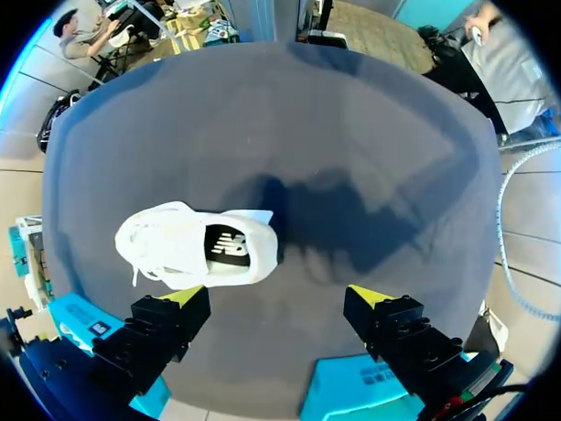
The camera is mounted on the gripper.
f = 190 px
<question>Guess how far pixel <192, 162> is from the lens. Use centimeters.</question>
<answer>Maybe 29.3 centimeters.</answer>
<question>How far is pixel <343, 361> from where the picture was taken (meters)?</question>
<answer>Maybe 0.291 meters.</answer>
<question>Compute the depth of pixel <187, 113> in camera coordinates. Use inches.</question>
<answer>It's roughly 11.4 inches from the lens.</answer>
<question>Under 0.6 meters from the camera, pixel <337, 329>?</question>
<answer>Yes</answer>
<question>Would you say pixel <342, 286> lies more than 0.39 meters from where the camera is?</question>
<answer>No</answer>
